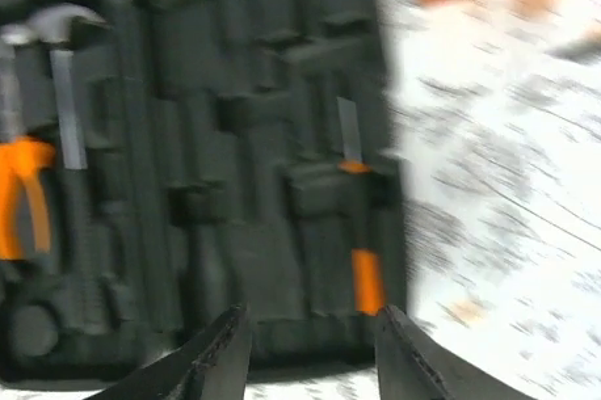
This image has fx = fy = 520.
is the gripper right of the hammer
yes

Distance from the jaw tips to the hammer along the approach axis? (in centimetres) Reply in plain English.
23.5 centimetres or so.

